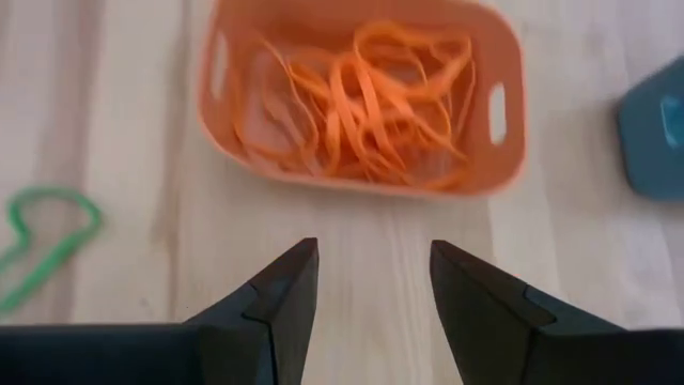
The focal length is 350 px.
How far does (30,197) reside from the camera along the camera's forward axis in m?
0.172

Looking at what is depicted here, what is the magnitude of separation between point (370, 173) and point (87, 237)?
0.497 feet

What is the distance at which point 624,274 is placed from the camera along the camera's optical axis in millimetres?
237

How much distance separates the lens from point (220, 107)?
168mm

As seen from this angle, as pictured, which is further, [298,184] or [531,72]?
[531,72]

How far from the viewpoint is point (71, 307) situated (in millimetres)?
167

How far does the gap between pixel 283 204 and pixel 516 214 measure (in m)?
0.152

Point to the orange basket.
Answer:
[504,112]

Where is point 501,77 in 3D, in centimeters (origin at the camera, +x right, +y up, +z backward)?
(8.7, 6.4, -18.9)

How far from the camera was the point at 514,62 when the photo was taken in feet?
0.597

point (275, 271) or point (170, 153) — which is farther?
point (170, 153)

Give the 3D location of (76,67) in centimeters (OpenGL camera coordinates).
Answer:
(-14.7, 7.0, -18.9)

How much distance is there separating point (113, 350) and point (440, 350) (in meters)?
0.198

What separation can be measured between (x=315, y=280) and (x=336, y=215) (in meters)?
0.110

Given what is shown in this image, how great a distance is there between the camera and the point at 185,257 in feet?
0.597

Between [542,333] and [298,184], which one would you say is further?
[298,184]

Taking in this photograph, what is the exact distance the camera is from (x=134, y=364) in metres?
0.036

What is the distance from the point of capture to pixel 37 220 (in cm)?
17.1
